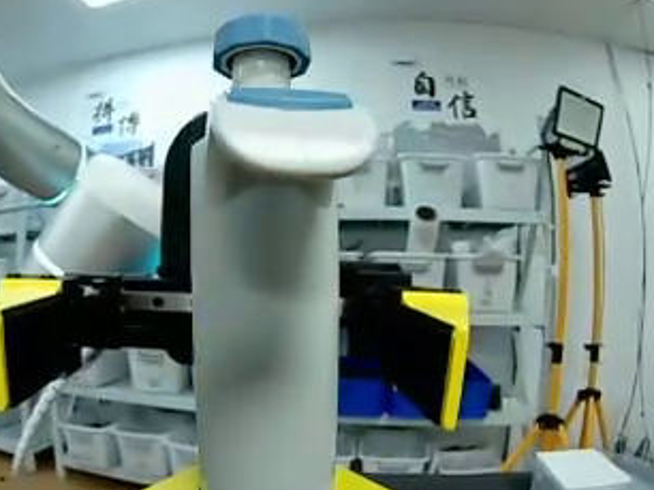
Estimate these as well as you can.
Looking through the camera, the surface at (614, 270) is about 216.5 cm away.
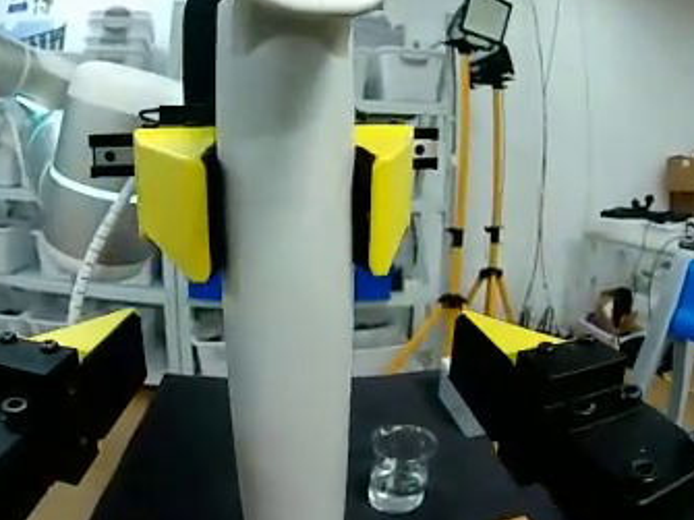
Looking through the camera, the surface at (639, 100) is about 253.9 cm away.
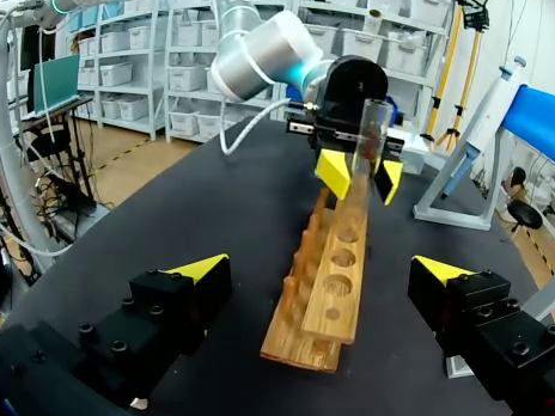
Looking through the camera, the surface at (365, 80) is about 23.1 cm away.
